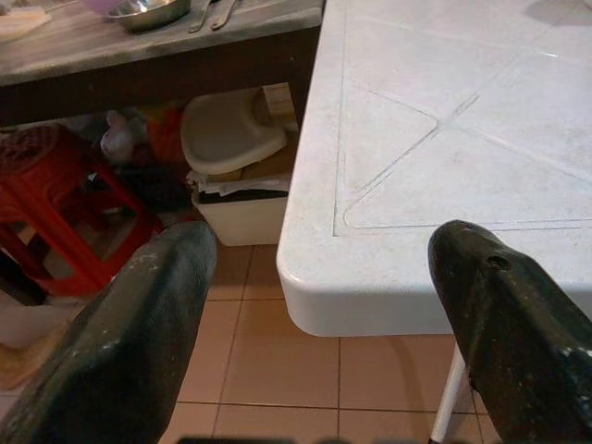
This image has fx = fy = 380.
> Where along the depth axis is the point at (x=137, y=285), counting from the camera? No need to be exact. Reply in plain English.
The camera is 7 centimetres from the point at (x=137, y=285).
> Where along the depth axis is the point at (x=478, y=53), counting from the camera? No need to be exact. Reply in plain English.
The camera is 29 centimetres from the point at (x=478, y=53).
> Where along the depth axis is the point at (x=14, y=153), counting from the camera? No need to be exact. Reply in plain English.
The camera is 89 centimetres from the point at (x=14, y=153).
